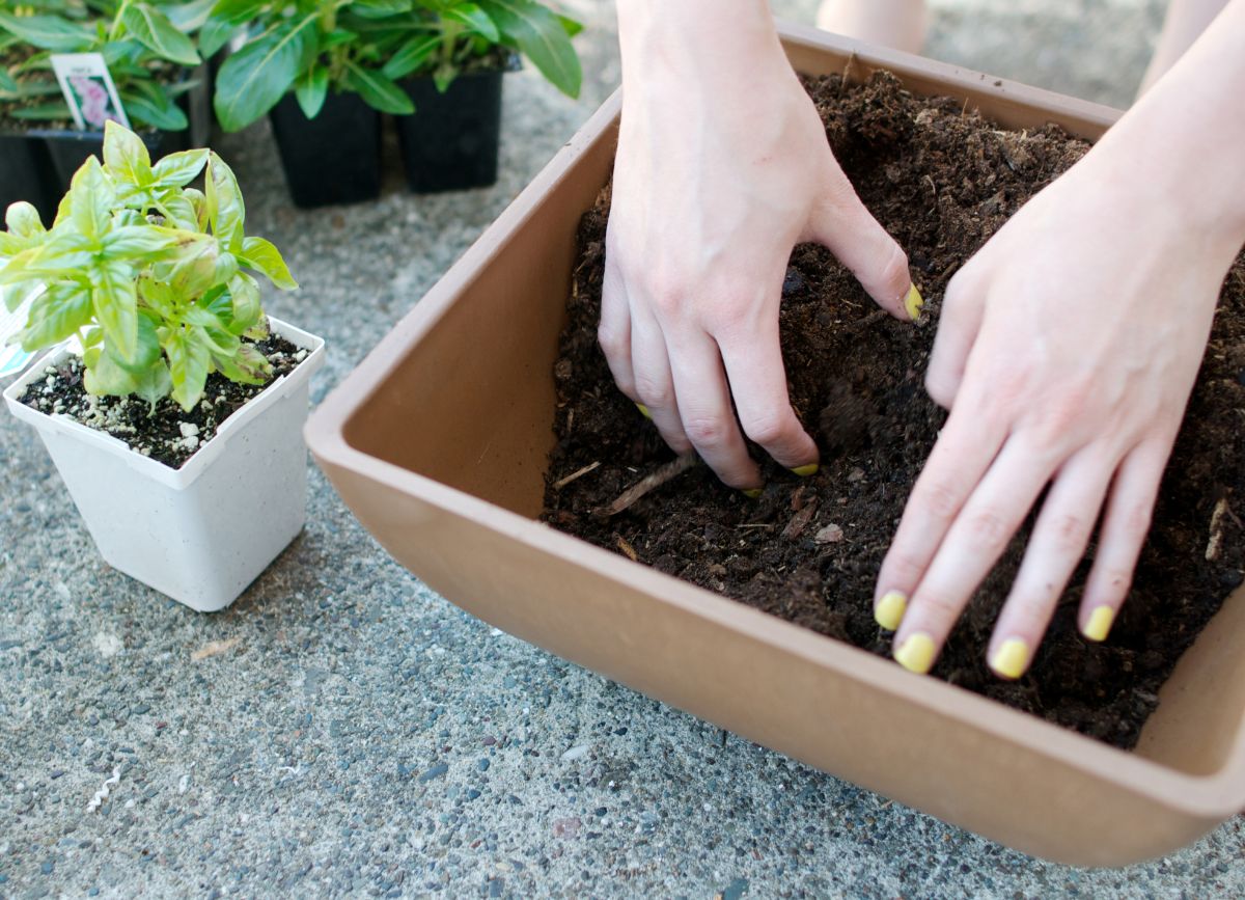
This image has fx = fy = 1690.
Not the length, the width: how wide is the plant label tag @ (x=88, y=90)?
[A] 0.5 in
[B] 1.1 in
Answer:
[B]
What's the z-distance of the square nursery pot @ (x=452, y=132) from the camera?
[A] 39.6 in
[B] 8.3 in
[C] 18.2 in
Answer:
[A]
For a two-finger grasp, how wide is the square nursery pot @ (x=452, y=132)?
[A] 2.0 in
[B] 4.7 in
[C] 3.1 in
Answer:
[C]
From where this photo was taken, how far away is the plant label tag @ (x=88, y=90)?
[A] 61.4 in
[B] 104.4 in
[C] 36.1 in
Answer:
[C]
